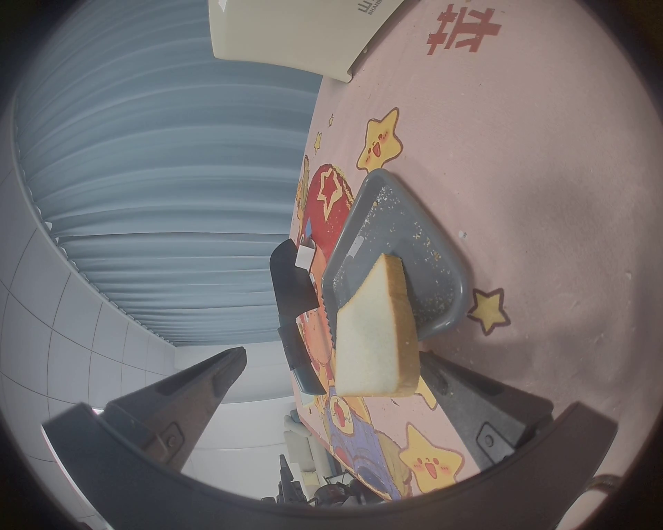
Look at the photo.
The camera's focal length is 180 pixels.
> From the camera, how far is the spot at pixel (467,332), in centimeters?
6.8 cm
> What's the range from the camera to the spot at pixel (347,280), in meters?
0.178 m
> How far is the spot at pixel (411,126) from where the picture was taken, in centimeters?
9.2 cm
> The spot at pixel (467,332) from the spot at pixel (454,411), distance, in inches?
1.4 in
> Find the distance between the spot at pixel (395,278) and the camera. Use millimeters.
97 mm
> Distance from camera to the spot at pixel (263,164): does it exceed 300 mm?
yep
